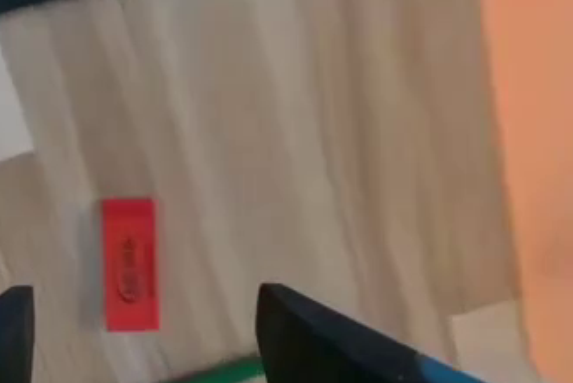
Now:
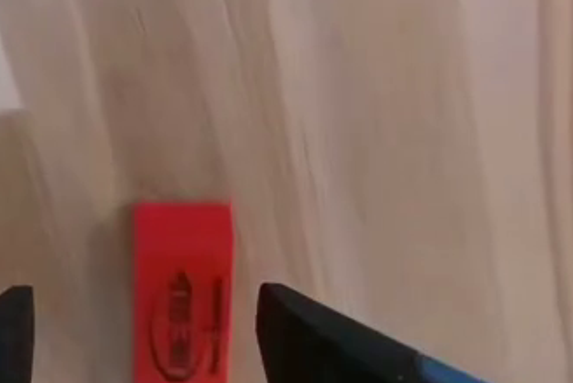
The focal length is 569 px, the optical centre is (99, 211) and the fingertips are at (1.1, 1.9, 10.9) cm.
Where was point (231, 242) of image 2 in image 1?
[155, 220]
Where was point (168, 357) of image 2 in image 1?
[124, 287]
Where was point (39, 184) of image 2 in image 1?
[46, 193]
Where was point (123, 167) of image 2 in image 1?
[93, 180]
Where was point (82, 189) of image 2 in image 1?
[71, 195]
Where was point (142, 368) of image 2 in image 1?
[109, 294]
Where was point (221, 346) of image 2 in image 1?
[154, 280]
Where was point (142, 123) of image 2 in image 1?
[102, 155]
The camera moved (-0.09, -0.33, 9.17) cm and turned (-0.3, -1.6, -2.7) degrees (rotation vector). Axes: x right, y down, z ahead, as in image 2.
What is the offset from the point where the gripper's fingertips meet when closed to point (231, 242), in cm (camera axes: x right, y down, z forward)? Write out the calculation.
In image 1: (155, 220)
Lens distortion: small
Corrected for the turn = (155, 220) rotated by (0.3, 1.6, 2.7) degrees = (171, 220)
Shift in x = 171 - 231 = -60 px
Pixels from centre = 171 - 99 = 72 px
Depth = (focal length * move right - pixels from centre * move ahead) / shift = (569 * (-0.09) - 72 * 9.17) / (-60) = (-51.21 - 660.24) / (-60) = -711.45 / (-60) = 11.9 cm
Right of the camera = (x - centre x) * depth / focal length = (231 - 99) * 11.9 / 569 = 2.8 cm
Down from the camera = (y - centre y) * depth / focal length = (242 - 211) * 11.9 / 569 = 0.6 cm
Offset = (right, down, depth) - fingertips = (2.8, 0.6, 11.9) - (1.1, 1.9, 10.9) = (1.7, -1.3, 1.0) cm
Between the fingers? maybe
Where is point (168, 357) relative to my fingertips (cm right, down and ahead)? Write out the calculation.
In image 1: (124, 287)
Lens distortion: small
Corrected for the turn = (124, 287) rotated by (0.3, 1.6, 2.7) degrees = (136, 286)
Shift in y = 286 - 357 = -71 px
Pixels from centre = 286 - 211 = 75 px
Depth = (focal length * move down - pixels from centre * move ahead) / shift = (569 * (-0.33) - 75 * 9.17) / (-71) = (-187.77 - 687.75) / (-71) = -875.52 / (-71) = 12.3 cm
Right of the camera = (x - centre x) * depth / focal length = (168 - 99) * 12.3 / 569 = 1.5 cm
Down from the camera = (y - centre y) * depth / focal length = (357 - 211) * 12.3 / 569 = 3.2 cm
Offset = (right, down, depth) - fingertips = (1.5, 3.2, 12.3) - (1.1, 1.9, 10.9) = (0.4, 1.3, 1.4) cm
Between the fingers? maybe
